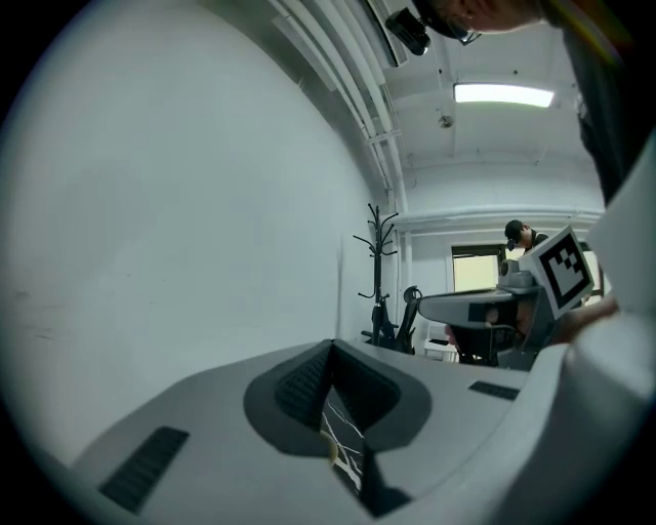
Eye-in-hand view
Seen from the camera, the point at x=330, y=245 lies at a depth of 120.5cm.
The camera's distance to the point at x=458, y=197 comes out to 180.1cm.
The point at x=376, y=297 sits 108.6cm from the camera.
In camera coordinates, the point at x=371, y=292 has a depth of 200.5cm.
